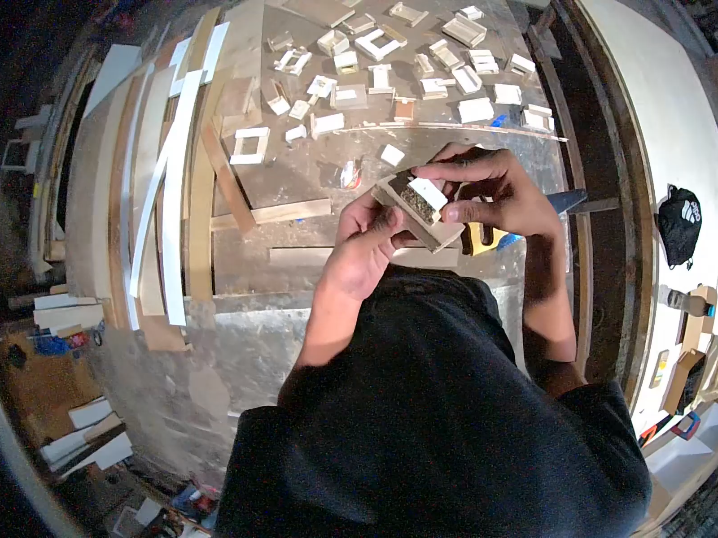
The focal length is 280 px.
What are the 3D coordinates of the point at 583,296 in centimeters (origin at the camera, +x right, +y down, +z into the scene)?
(110.5, 14.0, 103.8)

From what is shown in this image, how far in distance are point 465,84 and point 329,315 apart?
667mm

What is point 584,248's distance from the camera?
3.330ft

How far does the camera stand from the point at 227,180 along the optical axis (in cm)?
65.6

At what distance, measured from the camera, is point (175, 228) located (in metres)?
0.677

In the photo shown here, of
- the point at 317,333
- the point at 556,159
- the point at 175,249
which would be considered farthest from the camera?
the point at 175,249

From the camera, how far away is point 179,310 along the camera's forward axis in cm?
71.5

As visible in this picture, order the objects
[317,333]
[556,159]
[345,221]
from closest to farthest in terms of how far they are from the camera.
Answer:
[345,221] < [317,333] < [556,159]

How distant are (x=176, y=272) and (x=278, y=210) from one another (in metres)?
0.369

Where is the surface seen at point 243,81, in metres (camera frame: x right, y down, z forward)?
(-0.370, -0.572, 0.657)

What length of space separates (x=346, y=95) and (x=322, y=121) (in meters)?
0.092

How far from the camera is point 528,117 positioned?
0.536 metres

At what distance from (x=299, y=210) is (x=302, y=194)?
51mm

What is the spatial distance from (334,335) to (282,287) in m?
0.411

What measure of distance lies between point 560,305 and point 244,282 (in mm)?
715

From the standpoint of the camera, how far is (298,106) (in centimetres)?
64.1

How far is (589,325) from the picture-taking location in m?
1.049

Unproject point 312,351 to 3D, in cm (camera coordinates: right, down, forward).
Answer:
(-5.9, 10.2, 33.3)

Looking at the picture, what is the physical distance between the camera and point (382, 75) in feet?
1.977

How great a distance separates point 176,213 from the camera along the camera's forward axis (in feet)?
2.195

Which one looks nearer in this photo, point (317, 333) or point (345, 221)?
point (345, 221)

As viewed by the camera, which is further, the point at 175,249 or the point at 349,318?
the point at 175,249
